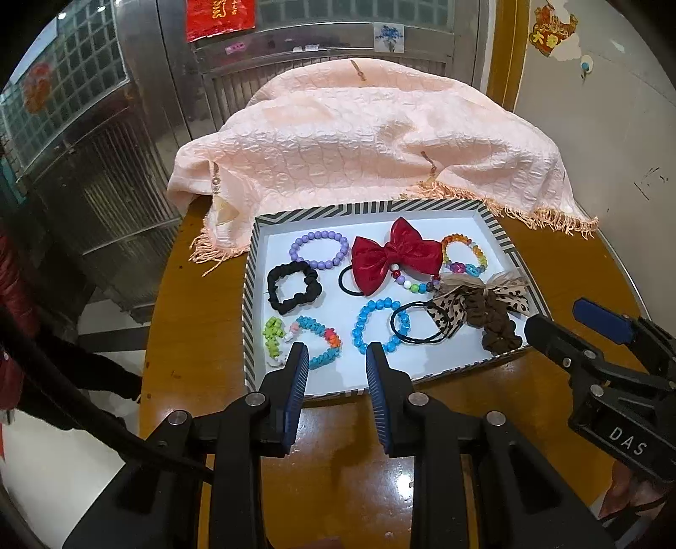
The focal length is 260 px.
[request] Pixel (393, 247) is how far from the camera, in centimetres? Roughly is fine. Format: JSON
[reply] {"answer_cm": 29}
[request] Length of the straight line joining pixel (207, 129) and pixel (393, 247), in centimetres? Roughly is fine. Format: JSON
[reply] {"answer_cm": 58}
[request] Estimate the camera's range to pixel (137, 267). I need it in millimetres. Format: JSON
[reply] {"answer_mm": 862}
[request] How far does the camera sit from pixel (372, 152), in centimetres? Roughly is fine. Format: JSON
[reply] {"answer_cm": 34}
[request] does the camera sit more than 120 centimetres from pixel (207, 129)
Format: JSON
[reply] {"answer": false}
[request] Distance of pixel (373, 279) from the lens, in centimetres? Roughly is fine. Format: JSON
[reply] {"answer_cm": 28}
